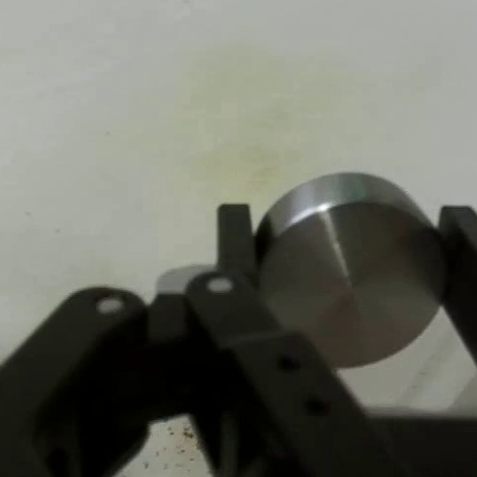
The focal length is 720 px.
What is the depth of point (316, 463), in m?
0.076
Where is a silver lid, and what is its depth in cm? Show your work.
Position in the image: (354, 282)
Edges: (288, 191), (413, 341)
Span in pixels = √((413 − 288)² + (341 − 191)²) = 195 px
Physical span ≈ 4.3 cm
Depth = focal length × physical span ÷ span in pixels = 720 × 4.3 ÷ 195 = 15.9 cm
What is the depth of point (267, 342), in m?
0.102
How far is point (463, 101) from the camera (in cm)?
20.7
